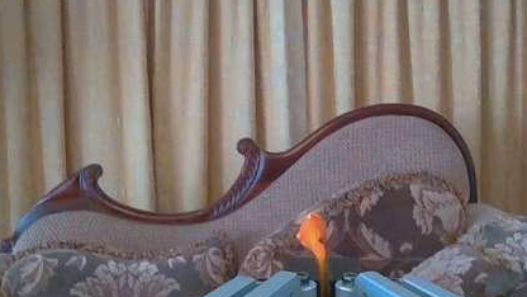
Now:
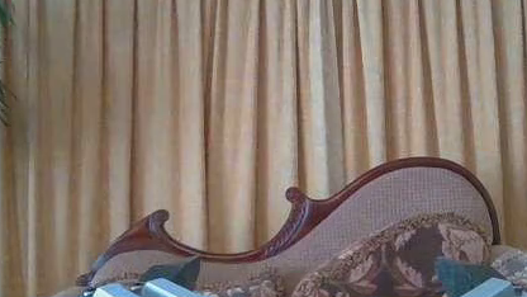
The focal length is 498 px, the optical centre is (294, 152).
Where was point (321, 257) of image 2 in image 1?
[276, 220]
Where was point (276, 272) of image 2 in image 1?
[226, 237]
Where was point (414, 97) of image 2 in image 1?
[388, 31]
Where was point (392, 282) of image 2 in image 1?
[356, 252]
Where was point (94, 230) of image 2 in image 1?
[26, 181]
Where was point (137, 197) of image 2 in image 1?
[74, 144]
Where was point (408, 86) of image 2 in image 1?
[381, 19]
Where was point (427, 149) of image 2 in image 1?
[400, 92]
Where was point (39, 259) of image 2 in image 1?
out of view
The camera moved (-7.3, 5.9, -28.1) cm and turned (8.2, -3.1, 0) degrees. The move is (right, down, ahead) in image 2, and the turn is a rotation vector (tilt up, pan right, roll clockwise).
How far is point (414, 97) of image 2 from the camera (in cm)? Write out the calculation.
Same point in image 1: (388, 31)
Lens distortion: small
Corrected for the turn = (388, 31) rotated by (-8.2, 3.1, 0) degrees = (414, 103)
Parallax in y = 103 - 97 = 6 px, too small to triangulate
Estimated depth ≈ 260.2 cm
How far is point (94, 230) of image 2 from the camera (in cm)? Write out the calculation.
Same point in image 1: (26, 181)
Lens distortion: small
Corrected for the turn = (26, 181) rotated by (-8.2, 3.1, 0) degrees = (55, 252)
Parallax in x = 55 - 94 = -39 px
Pixels from centre = 55 - 294 = -239 px
Depth = (focal length * move right - pixels from centre * move ahead) / parallax = (498 * (-7.3) - (-239) * (-28.1)) / (-39) = (-3635.4 - 6715.9) / (-39) = -10351.3 / (-39) = 265.4 cm
